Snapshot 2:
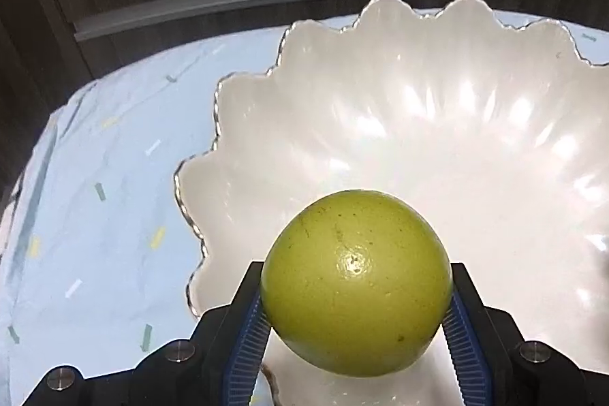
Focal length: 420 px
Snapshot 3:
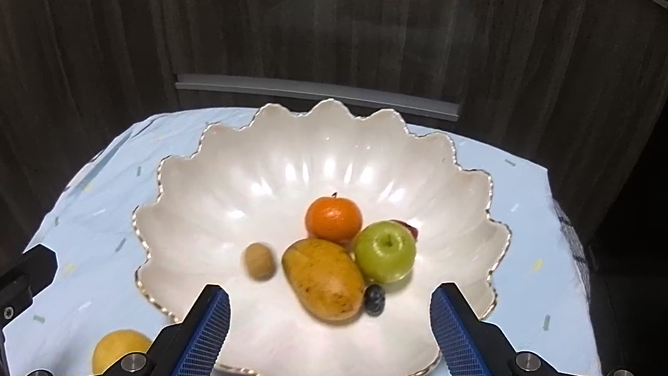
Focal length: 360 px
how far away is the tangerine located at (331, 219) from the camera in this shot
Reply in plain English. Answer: It's 28.3 cm away.
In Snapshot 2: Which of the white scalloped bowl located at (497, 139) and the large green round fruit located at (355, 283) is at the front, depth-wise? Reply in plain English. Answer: Looks like the large green round fruit.
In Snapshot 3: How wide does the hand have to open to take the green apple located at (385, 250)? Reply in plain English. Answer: Somewhere near 4.7 cm.
